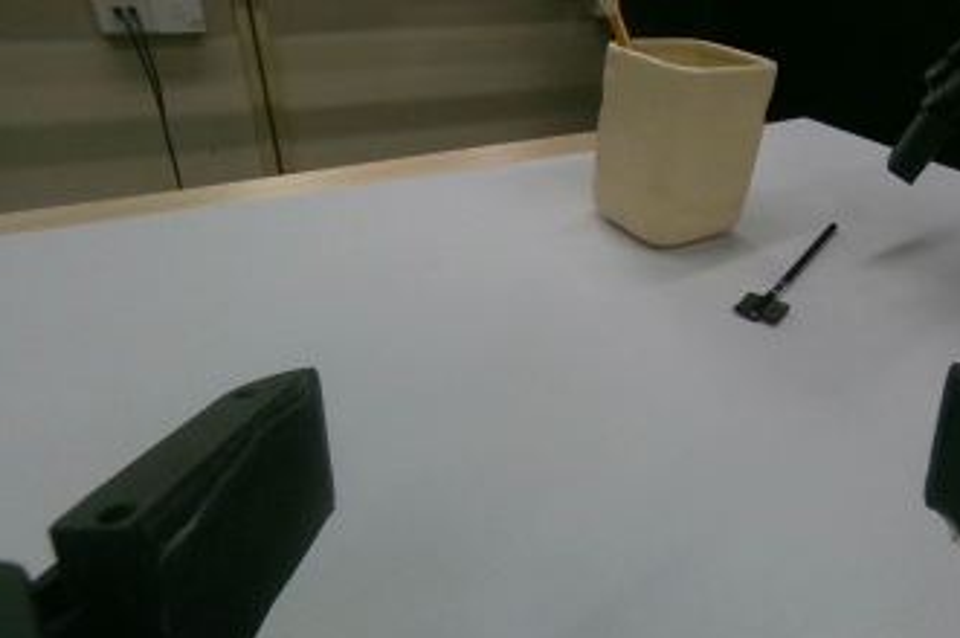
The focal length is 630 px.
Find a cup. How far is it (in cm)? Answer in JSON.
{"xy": [685, 85], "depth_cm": 33.8}
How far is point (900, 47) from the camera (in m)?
1.015
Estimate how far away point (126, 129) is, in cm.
121.9
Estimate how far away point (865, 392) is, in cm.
29.4
